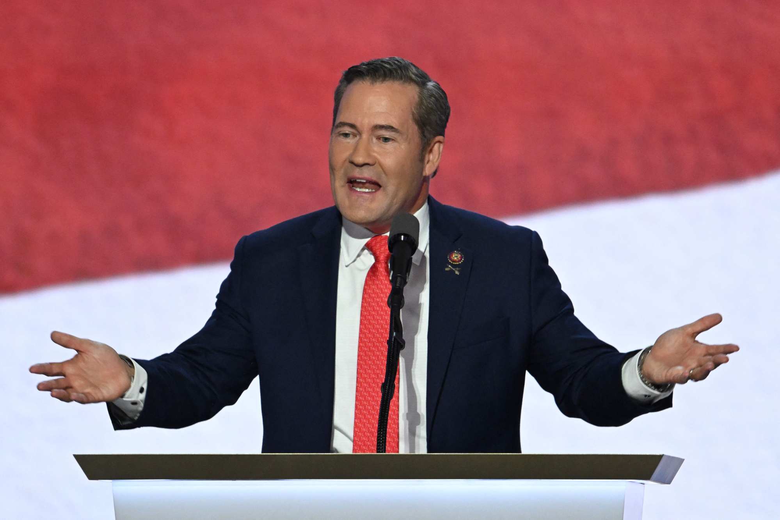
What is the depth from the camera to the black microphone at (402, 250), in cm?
1143.3
